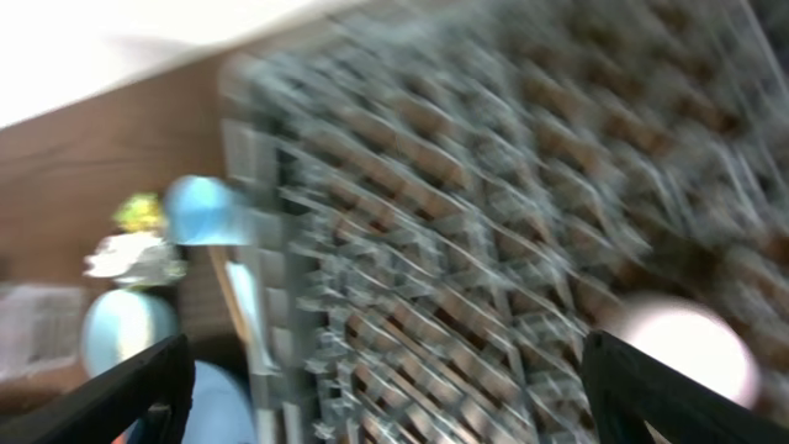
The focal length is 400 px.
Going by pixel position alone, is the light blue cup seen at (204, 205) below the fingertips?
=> no
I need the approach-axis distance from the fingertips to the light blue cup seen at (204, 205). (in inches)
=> 14.0
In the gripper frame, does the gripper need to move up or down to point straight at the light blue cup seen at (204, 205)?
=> down
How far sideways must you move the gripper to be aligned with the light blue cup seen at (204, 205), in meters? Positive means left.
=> +0.220
